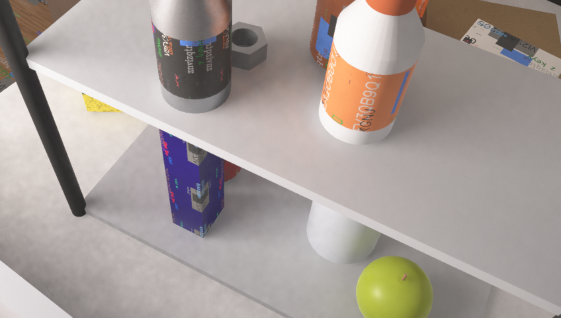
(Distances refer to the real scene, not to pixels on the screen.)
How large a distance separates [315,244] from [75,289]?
242mm

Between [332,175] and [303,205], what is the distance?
0.242m

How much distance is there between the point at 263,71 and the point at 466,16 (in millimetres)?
495

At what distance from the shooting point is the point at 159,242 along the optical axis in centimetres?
57.5

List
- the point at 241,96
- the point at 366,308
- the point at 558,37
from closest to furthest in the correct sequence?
the point at 241,96
the point at 366,308
the point at 558,37

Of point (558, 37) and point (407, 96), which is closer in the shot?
point (407, 96)

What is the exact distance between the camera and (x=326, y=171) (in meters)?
0.378

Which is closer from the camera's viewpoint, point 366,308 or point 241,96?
point 241,96

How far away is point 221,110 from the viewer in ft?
1.319

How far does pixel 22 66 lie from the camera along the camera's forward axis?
0.418 metres

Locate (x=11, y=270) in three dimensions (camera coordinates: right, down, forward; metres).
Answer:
(-0.189, 0.078, 0.394)

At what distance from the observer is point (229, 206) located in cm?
60.7

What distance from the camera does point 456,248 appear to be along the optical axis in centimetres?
35.1

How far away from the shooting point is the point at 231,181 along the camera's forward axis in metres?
0.626

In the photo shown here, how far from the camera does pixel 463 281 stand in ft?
1.892

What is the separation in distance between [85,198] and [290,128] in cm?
30.1

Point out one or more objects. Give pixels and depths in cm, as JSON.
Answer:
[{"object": "nut", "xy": [248, 38], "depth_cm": 43.8}]

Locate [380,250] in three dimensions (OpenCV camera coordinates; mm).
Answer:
(105, 96, 591)
